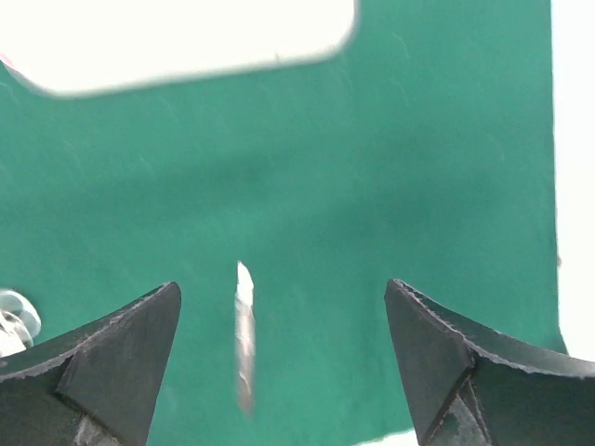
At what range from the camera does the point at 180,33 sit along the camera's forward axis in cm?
25.8

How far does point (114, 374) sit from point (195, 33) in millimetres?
246

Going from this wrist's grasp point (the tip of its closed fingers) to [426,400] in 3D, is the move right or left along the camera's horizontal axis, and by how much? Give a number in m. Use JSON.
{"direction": "right", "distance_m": 0.044}

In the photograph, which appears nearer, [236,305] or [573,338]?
[236,305]

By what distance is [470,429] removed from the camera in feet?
0.255

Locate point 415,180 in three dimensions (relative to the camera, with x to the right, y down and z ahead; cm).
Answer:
(9.6, -3.9, 31.1)

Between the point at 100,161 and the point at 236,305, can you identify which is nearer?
the point at 100,161

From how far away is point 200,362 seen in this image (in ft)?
1.023

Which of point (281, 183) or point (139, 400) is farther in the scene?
point (281, 183)

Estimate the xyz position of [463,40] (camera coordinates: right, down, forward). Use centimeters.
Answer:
(13.1, -15.2, 29.3)

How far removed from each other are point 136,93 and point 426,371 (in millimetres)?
262

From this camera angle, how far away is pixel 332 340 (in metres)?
0.328

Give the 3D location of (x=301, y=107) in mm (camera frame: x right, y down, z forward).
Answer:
(-2, -93, 284)

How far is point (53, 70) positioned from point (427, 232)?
1.035ft

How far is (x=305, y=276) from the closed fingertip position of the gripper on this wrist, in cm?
16.5

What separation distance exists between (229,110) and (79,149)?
11.3 centimetres

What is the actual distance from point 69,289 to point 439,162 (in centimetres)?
32.0

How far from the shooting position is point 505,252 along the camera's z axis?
342 millimetres

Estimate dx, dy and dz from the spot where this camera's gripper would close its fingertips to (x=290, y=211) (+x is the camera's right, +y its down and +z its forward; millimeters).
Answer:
(-3, -36, 151)

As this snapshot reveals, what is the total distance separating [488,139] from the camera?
31.6cm

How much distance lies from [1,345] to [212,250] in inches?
6.94

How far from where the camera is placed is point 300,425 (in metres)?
0.341

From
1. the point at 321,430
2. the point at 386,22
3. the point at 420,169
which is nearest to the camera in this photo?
the point at 386,22

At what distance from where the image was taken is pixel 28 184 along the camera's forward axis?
10.29 inches

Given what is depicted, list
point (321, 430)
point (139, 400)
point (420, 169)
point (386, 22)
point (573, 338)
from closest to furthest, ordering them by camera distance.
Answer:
point (139, 400), point (386, 22), point (420, 169), point (321, 430), point (573, 338)

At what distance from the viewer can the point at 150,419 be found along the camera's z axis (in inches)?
4.59

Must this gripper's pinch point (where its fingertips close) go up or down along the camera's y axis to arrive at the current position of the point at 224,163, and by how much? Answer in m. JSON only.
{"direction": "up", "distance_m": 0.073}
